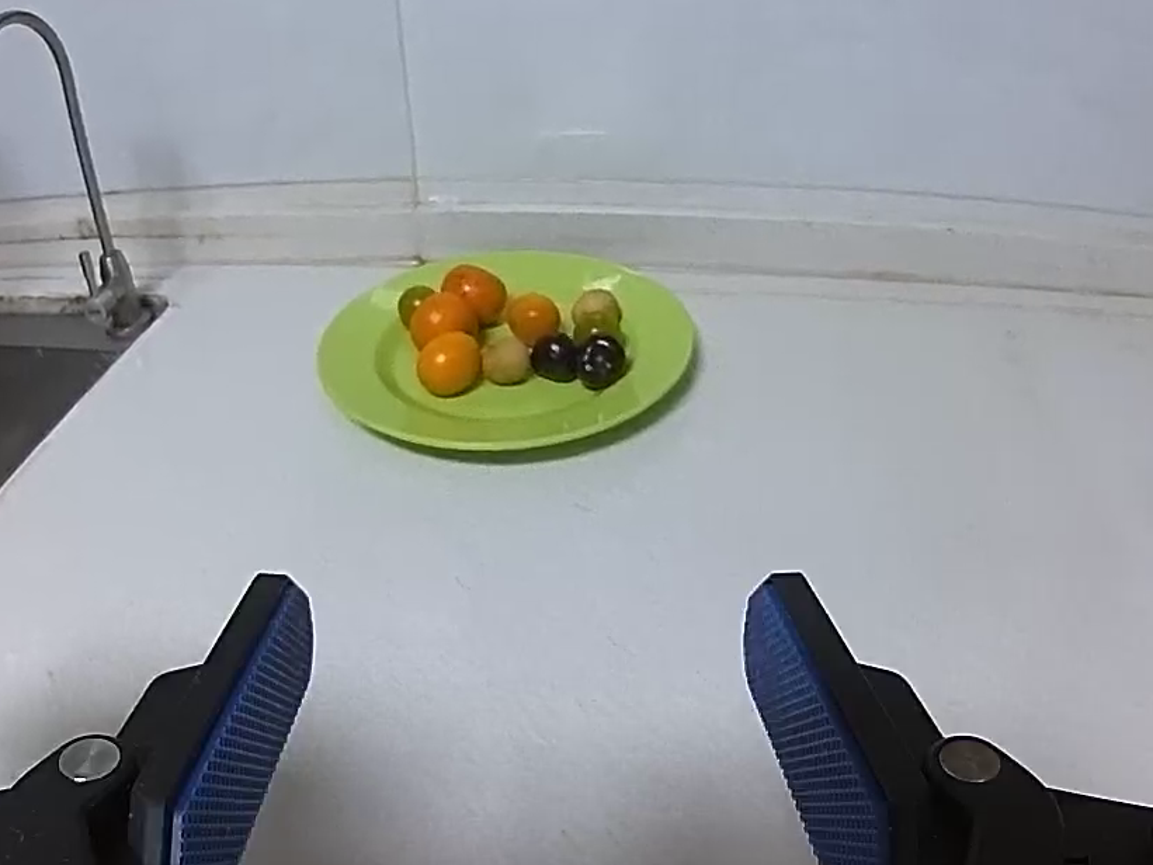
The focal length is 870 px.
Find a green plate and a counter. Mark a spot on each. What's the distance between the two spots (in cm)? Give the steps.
Green plate: pixel (656, 375), depth ≈ 46.7 cm
Counter: pixel (940, 510), depth ≈ 38.5 cm
Difference across the image ≈ 14.7 cm
Depth difference = 46.7 - 38.5 = 8.2 cm
Distance = sqrt(difference across the image^2 + depth difference^2) = sqrt(14.7^2 + 8.2^2) = 16.8 cm
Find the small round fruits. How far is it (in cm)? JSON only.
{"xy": [507, 351], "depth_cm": 48.5}
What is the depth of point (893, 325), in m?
0.54
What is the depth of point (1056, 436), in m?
0.42
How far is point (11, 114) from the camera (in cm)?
64.7
